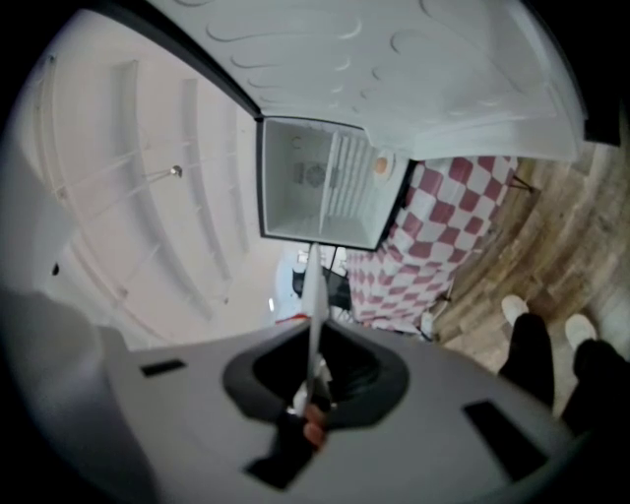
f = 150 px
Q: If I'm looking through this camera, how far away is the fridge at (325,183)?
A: approx. 57.1 cm
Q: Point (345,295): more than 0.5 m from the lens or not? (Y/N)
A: Y
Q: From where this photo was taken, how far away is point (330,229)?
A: approx. 58.7 cm
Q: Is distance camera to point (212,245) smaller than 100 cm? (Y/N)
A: N
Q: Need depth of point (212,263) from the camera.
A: approx. 338.4 cm
